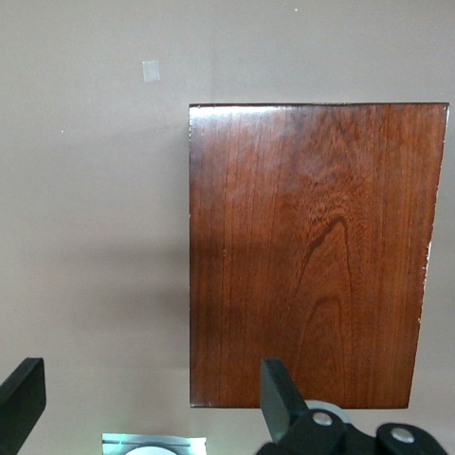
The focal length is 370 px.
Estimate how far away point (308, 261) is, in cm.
39.3
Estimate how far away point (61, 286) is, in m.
0.626
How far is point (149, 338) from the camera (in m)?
0.640
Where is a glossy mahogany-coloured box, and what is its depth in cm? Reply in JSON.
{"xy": [313, 196], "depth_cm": 37.9}
